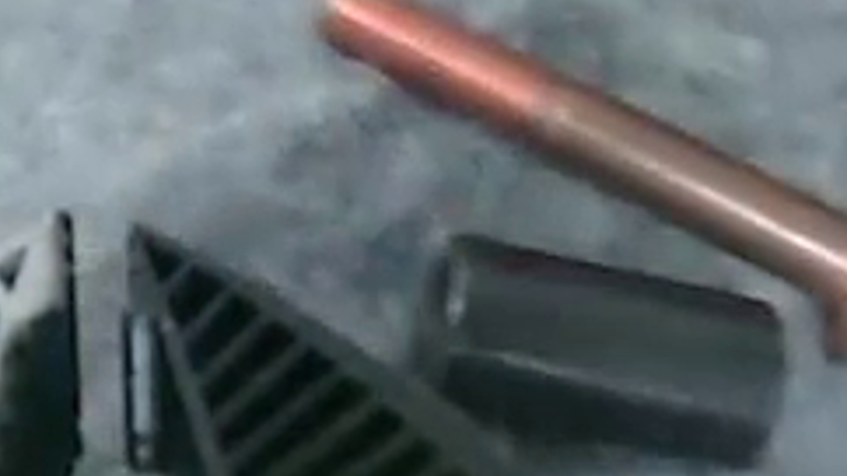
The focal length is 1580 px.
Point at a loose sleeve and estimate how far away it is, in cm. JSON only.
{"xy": [603, 348], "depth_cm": 14.6}
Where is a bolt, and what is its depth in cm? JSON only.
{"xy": [631, 169], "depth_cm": 16.2}
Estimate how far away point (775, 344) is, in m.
0.148
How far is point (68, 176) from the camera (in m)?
0.164
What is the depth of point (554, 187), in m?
0.170
